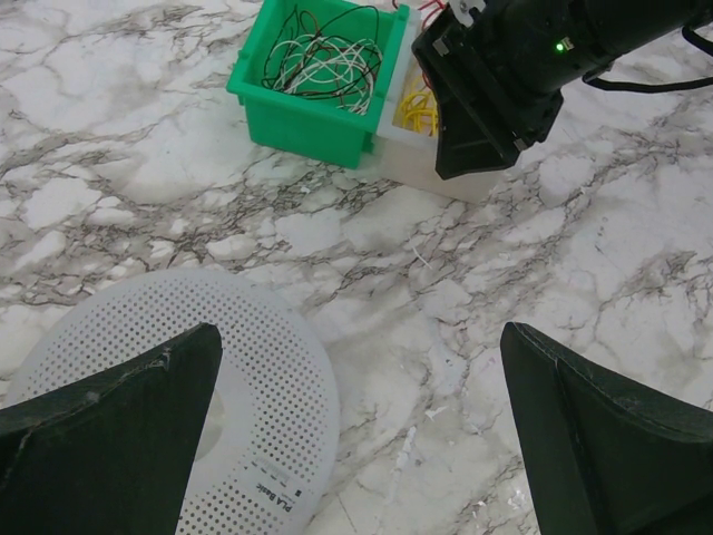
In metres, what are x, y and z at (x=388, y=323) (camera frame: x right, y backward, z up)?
(0.027, -0.405, -0.047)

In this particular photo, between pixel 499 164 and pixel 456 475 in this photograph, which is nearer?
pixel 499 164

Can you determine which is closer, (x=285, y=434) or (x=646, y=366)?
(x=285, y=434)

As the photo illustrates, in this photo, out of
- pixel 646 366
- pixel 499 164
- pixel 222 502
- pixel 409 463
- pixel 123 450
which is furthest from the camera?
pixel 646 366

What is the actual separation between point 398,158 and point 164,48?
0.258 meters

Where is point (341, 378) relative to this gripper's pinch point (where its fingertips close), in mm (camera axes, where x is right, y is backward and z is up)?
(-14, -237, -68)

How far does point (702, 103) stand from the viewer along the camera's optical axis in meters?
0.544

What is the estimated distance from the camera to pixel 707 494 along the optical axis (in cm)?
5.5

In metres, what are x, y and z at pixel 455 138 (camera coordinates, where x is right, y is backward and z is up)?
(0.070, -0.341, 0.092)

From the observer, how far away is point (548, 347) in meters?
0.116

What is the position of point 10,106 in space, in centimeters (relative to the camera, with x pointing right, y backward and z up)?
(-30.2, -43.9, 14.1)

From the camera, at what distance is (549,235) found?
1.490ft

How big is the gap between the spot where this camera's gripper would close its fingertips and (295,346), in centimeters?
18.3

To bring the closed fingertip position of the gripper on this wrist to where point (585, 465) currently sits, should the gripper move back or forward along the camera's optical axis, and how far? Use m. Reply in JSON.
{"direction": "back", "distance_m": 0.061}

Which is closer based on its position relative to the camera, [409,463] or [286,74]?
[409,463]

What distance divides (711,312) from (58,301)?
0.579m

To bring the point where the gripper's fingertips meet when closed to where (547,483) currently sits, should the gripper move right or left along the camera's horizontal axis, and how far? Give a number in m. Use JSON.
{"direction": "right", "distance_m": 0.042}

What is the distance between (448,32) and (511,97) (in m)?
0.054

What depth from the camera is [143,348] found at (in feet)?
1.028

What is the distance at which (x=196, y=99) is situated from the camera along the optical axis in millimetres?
464

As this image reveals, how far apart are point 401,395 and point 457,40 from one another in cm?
25.9

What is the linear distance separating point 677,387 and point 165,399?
1.501ft

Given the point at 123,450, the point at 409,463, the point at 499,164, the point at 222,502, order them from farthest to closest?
the point at 409,463, the point at 499,164, the point at 222,502, the point at 123,450

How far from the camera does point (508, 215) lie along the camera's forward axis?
45.7 cm

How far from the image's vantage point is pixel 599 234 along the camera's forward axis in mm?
462

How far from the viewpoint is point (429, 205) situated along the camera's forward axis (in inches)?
17.76

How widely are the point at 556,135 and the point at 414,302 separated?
9.84 inches
